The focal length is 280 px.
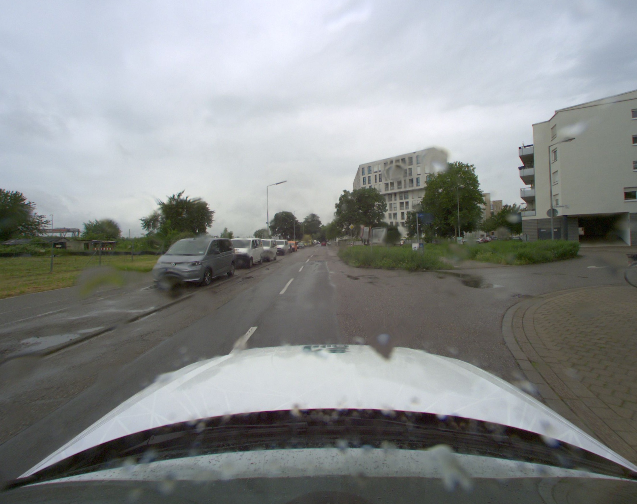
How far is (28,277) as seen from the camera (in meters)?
15.0

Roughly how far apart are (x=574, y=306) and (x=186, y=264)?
1112 centimetres

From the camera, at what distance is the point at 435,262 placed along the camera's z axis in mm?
14567

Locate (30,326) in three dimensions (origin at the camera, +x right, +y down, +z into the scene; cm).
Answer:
(-590, 149, 586)

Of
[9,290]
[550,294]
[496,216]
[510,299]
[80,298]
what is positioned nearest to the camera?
[510,299]

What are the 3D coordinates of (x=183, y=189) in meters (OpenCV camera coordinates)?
(-25.37, -11.68, 52.44)

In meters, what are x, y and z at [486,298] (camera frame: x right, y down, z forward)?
(4.18, 1.14, 6.94)

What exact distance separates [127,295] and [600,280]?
49.9 ft

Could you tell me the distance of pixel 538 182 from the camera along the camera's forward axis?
35060 mm

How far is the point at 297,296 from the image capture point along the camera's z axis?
7834 millimetres

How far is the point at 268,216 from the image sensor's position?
1294 inches

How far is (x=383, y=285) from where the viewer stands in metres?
9.33

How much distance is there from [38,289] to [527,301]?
15.3m

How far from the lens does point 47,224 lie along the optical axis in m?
64.9

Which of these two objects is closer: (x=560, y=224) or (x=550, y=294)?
(x=550, y=294)

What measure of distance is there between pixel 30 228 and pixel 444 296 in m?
87.9

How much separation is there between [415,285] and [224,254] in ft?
28.0

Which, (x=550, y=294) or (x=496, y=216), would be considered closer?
(x=550, y=294)

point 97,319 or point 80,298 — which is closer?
point 97,319

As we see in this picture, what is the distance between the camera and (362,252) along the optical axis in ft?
55.6

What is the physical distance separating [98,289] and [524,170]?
4518cm

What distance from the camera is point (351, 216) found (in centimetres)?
5423

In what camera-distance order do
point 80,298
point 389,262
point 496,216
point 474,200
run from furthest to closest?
point 474,200 → point 496,216 → point 389,262 → point 80,298
